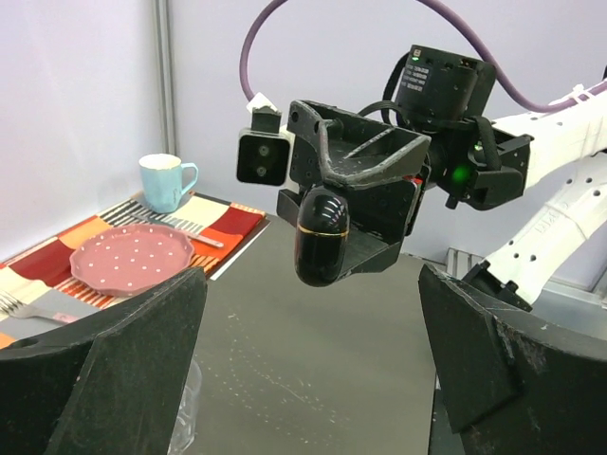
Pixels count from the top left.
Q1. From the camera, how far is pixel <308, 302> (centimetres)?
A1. approx. 62.3 centimetres

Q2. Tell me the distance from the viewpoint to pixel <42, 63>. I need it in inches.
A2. approx. 24.4 inches

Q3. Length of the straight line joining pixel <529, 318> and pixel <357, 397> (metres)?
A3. approx. 0.432 metres

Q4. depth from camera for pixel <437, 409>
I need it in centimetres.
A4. approx. 47.6 centimetres

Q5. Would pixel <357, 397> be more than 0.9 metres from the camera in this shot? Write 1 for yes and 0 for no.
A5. 0

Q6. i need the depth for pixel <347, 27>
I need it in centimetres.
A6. approx. 69.0 centimetres

